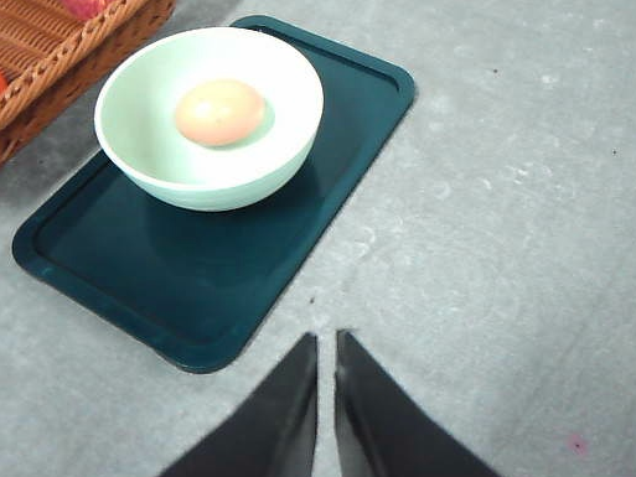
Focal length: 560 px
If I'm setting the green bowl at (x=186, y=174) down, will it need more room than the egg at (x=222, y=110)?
yes

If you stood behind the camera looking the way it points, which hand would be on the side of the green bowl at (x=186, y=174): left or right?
left

